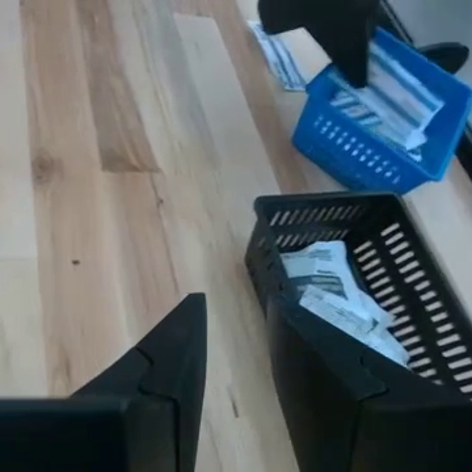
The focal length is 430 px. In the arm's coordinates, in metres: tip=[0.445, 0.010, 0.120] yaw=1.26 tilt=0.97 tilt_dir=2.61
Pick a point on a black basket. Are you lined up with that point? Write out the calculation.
Black basket: pixel (361, 218)
Spot straight below the gripper: (139, 407)
Offset right in the picture ≈ 0.134 m
Offset up in the picture ≈ 0.122 m
Picture right, in the arm's axes = (cos(yaw), sin(yaw)) = (cos(1.26), sin(1.26)) = (0.306, 0.952)
Picture up, in the arm's axes = (-sin(yaw), cos(yaw)) = (-0.952, 0.306)
Move = offset right * picture right + offset up * picture up = 0.134 * (0.306, 0.952) + 0.122 * (-0.952, 0.306) = (-0.075, 0.165) m
Target = tip + move = (0.445, 0.010) + (-0.075, 0.165) = (0.370, 0.175) m
Length of the move = sqrt((-0.075)^2 + 0.165^2) = 0.181 m
Lined up (within 0.02 m)? 0.181 >= 0.02, so no
